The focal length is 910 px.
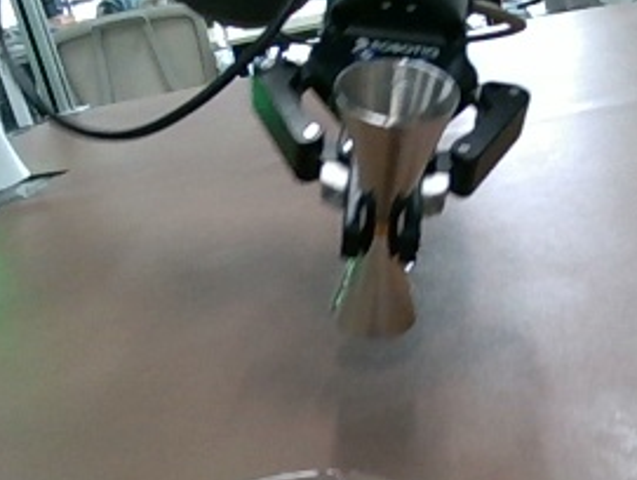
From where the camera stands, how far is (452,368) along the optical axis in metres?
0.421

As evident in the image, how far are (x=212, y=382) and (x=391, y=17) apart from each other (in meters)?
0.213

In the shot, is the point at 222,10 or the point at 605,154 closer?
the point at 222,10

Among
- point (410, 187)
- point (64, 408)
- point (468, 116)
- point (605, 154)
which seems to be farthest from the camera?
point (605, 154)

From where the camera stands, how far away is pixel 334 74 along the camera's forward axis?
1.214 feet

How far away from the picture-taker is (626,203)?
583 millimetres

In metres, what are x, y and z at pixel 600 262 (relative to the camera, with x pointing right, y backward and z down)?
(0.160, -0.501, 0.012)

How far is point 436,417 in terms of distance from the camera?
1.251 feet

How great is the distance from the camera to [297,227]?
70.2cm

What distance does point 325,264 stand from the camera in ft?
1.991

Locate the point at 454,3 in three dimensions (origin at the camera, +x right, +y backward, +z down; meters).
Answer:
(0.054, -0.357, -0.091)

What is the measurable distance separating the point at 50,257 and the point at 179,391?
0.352m

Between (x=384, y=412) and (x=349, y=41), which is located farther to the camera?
(x=384, y=412)

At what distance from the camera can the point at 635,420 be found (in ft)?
1.117

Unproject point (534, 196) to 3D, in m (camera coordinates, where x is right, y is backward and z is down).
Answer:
(0.156, -0.645, -0.031)

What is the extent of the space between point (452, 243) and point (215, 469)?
257 mm

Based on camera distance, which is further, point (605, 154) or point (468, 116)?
point (605, 154)

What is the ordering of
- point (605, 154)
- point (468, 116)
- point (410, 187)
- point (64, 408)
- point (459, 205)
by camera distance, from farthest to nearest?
1. point (605, 154)
2. point (459, 205)
3. point (64, 408)
4. point (468, 116)
5. point (410, 187)

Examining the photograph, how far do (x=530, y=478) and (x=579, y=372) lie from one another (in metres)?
0.081

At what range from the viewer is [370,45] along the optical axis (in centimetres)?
35.8

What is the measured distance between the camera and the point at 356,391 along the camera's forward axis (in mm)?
421

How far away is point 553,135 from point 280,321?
14.97 inches

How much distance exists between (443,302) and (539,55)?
810 mm
